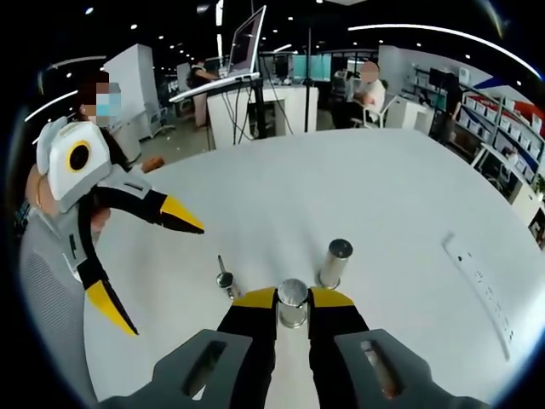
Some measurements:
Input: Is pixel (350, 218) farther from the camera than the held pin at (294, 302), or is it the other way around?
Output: Pixel (350, 218).
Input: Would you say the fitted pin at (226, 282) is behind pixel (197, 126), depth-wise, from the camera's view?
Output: Nope.
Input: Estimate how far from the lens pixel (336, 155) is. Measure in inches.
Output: 15.0 inches.
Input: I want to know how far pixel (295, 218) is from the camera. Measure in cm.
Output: 24.4 centimetres.
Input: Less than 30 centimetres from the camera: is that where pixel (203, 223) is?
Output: Yep.
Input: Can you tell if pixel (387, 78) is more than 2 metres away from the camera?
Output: Yep.
